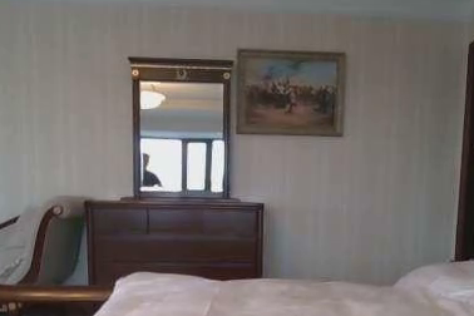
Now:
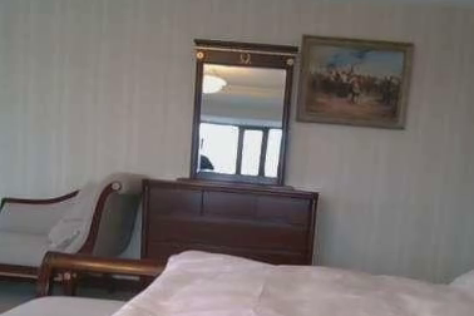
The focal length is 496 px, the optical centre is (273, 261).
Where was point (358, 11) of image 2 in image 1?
[289, 24]
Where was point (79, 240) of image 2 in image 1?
[22, 267]
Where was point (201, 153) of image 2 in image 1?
[144, 170]
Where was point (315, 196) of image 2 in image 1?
[260, 207]
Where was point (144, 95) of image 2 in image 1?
[81, 116]
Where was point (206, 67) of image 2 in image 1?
[142, 84]
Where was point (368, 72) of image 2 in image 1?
[303, 82]
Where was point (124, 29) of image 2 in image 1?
[55, 50]
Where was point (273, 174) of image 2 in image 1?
[219, 187]
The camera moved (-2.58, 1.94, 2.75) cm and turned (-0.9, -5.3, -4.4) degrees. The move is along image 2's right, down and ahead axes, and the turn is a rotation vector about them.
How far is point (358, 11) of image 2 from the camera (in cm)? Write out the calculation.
Match in image 1: (289, 24)
Lens distortion: small
Corrected for the turn = (289, 24) rotated by (0.9, 5.3, 4.4) degrees = (354, 16)
Disparity in y = 16 - 11 = 5 px, too small to triangulate
Estimated depth ~ 352.6 cm
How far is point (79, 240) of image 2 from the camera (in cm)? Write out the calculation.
Match in image 1: (22, 267)
Lens distortion: small
Corrected for the turn = (22, 267) rotated by (0.9, 5.3, 4.4) degrees = (78, 242)
Disparity in y = 242 - 240 = 2 px, too small to triangulate
Estimated depth ~ 305.9 cm
